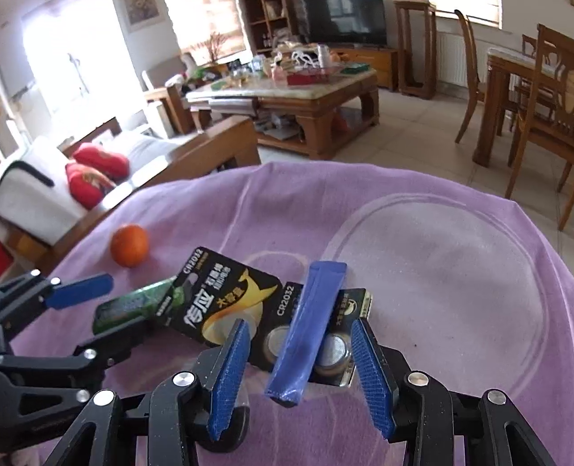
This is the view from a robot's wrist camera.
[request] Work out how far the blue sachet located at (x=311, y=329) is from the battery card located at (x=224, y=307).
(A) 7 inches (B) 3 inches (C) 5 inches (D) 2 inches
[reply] (D) 2 inches
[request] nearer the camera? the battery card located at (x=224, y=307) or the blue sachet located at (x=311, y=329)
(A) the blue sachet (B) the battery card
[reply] (A) the blue sachet
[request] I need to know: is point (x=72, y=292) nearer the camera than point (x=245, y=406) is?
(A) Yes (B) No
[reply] (B) No
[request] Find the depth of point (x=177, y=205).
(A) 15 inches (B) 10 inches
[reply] (B) 10 inches
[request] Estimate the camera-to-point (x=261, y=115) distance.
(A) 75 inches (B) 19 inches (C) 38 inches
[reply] (A) 75 inches
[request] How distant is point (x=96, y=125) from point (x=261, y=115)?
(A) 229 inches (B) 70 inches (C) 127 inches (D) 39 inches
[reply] (B) 70 inches
